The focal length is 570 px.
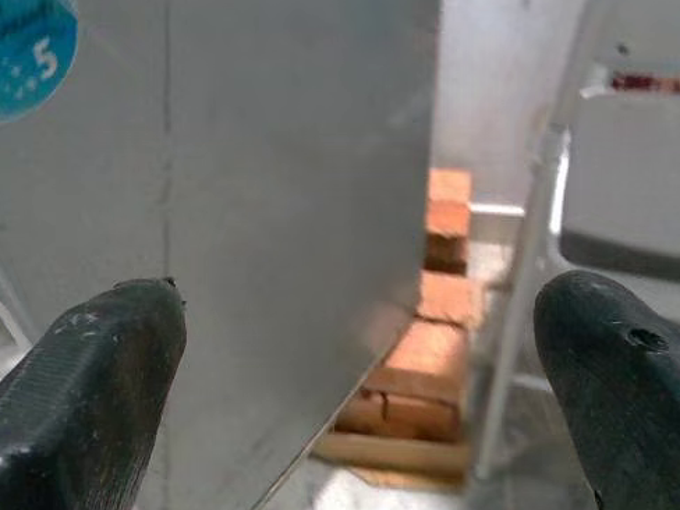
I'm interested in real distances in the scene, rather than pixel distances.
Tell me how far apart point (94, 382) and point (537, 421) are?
89.8cm

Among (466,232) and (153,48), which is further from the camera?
(466,232)

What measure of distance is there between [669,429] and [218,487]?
0.541 m

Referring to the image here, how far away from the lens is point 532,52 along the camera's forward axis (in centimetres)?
92.6

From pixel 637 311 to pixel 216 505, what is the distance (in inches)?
21.87

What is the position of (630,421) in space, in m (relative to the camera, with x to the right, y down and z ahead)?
(0.038, 0.022, 0.073)

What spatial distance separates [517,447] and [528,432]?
33 millimetres

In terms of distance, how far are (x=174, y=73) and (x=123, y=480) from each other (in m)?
0.303

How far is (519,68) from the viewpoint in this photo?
94.6 centimetres

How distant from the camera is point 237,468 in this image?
55.9 centimetres

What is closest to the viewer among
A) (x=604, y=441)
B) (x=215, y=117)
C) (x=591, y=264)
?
(x=604, y=441)

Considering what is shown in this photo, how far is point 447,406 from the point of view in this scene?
768mm

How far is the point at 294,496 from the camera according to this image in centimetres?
78.9

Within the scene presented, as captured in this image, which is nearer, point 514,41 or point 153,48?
point 153,48

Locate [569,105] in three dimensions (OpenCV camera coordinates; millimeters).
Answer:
(216, -142, 536)

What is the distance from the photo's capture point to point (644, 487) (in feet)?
0.234

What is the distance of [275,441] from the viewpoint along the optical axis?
61.4cm

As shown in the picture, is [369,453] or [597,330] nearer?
[597,330]

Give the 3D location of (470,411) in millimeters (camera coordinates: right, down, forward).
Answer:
(182, 220, 780)

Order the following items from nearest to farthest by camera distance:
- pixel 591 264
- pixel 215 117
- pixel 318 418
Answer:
pixel 215 117
pixel 591 264
pixel 318 418

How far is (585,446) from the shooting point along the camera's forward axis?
8.7 cm

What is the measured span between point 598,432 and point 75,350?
0.074 meters

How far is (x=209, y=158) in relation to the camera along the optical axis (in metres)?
0.377
